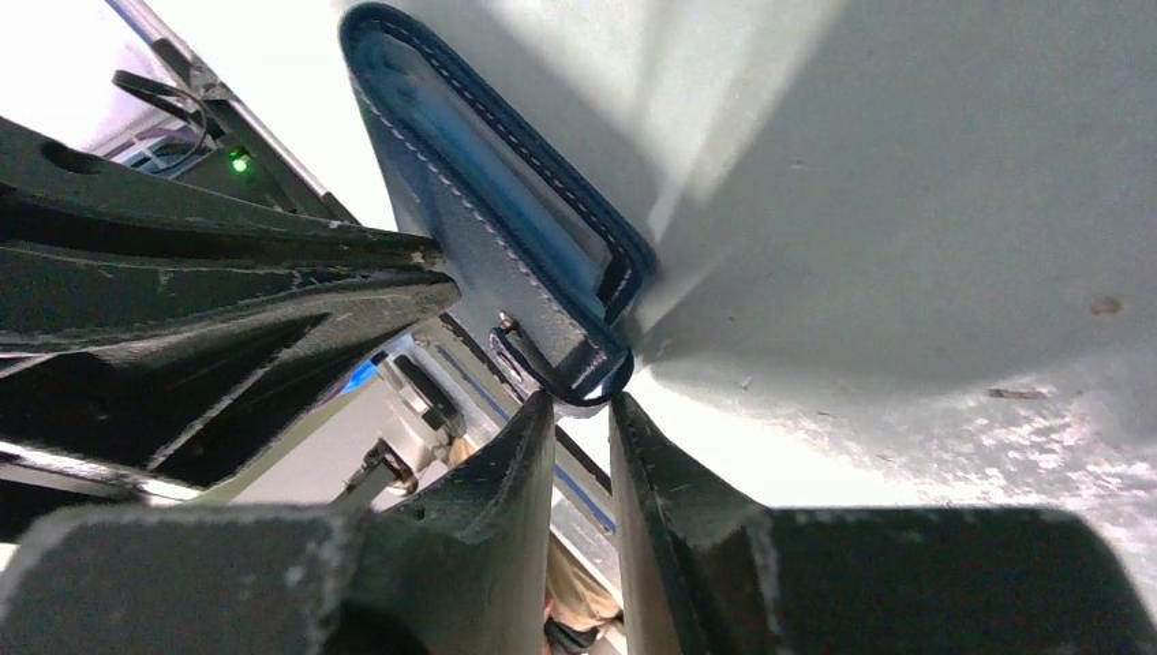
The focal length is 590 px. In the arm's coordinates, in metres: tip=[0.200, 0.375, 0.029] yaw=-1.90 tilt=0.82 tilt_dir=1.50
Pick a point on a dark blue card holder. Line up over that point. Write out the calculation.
Dark blue card holder: pixel (547, 258)
Spot straight below the gripper: (621, 361)
Gap right in the picture ≈ -0.009 m
Gap up in the picture ≈ 0.051 m
Picture right, in the arm's axes = (cos(yaw), sin(yaw)) = (cos(-1.90), sin(-1.90)) = (-0.323, -0.946)
Picture up, in the arm's axes = (-sin(yaw), cos(yaw)) = (0.946, -0.323)
Move = gap right × picture right + gap up × picture up = -0.009 × (-0.323, -0.946) + 0.051 × (0.946, -0.323) = (0.051, -0.008) m
Target = tip + move = (0.200, 0.375) + (0.051, -0.008) = (0.251, 0.367) m
Distance to move = √(0.051² + (-0.008)²) = 0.052 m
Lined up before moving (within 0.02 m)? 0.052 ≥ 0.02, so no
